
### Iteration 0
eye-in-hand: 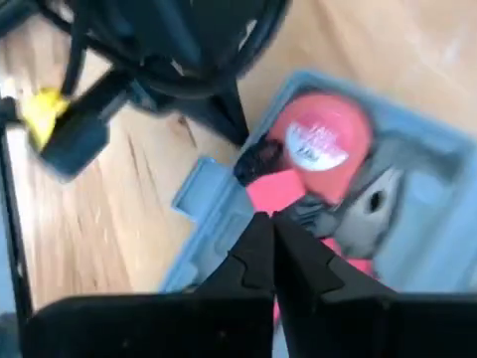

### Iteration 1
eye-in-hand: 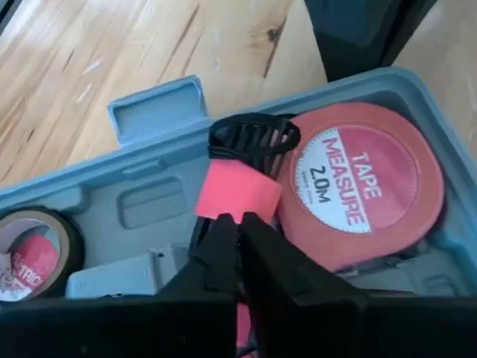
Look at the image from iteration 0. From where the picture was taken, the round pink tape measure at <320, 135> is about 18.0 cm away.
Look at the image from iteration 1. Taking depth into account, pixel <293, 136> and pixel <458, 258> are 7.0 cm apart.
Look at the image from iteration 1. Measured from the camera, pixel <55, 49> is 18.5 cm away.
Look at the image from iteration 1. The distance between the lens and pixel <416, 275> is 11.8 cm.
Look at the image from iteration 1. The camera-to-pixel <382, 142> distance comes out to 11.7 cm.
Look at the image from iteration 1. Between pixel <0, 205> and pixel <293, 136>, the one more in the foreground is pixel <293, 136>.
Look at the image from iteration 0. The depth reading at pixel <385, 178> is 16.8 cm.
